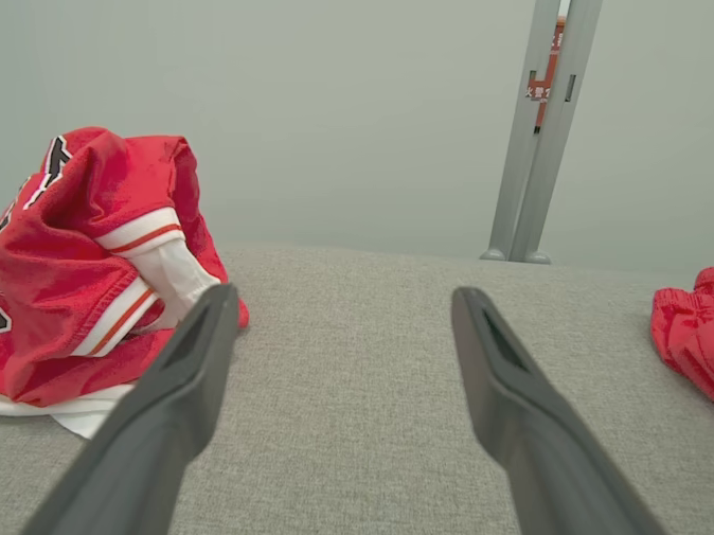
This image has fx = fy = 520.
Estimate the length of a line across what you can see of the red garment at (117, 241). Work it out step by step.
Real size ≈ 18.1 cm
Edges: (7, 398), (186, 144)
Size in the image = √((186 - 7)² + (398 - 144)²) = 311 px
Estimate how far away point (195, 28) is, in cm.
68.4
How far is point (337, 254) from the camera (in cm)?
48.4
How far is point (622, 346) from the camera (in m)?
0.35
